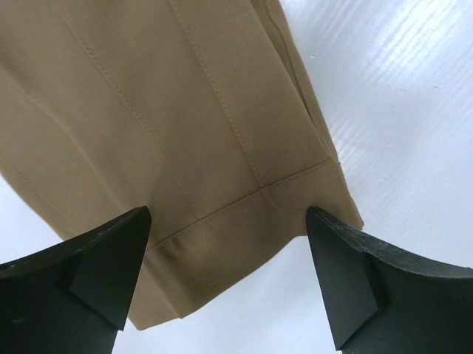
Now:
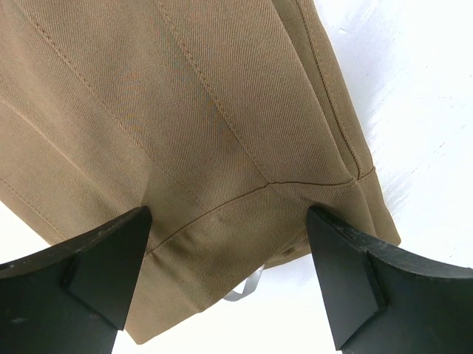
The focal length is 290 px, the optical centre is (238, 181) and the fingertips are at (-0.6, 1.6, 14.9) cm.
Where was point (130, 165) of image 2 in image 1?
[142, 163]
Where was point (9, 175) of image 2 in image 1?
[30, 172]
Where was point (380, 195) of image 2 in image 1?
[346, 183]
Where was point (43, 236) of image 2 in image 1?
[56, 229]
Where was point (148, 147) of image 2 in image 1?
[163, 145]
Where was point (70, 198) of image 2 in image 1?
[83, 194]
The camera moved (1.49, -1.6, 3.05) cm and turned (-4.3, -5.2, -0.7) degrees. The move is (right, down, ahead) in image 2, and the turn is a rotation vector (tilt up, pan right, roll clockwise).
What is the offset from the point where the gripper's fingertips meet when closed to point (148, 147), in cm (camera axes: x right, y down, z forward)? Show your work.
In image 1: (163, 145)
Lens distortion: small
Corrected for the turn = (163, 145) rotated by (4.3, 5.2, 0.7) degrees = (190, 123)
Shift in x = 190 - 148 = 42 px
Pixels from centre = 190 - 238 = -48 px
Depth = (focal length * move right - pixels from centre * move ahead) / shift = (290 * 1.49 - (-48) * 3.05) / 42 = (432.1 - (-146.4)) / 42 = 578.5 / 42 = 13.8 cm
Right of the camera = (x - centre x) * depth / focal length = (148 - 238) * 13.8 / 290 = -4.3 cm
Down from the camera = (y - centre y) * depth / focal length = (147 - 181) * 13.8 / 290 = -1.6 cm
Offset = (right, down, depth) - fingertips = (-4.3, -1.6, 13.8) - (-0.6, 1.6, 14.9) = (-3.7, -3.2, -1.1) cm
Between the fingers? no
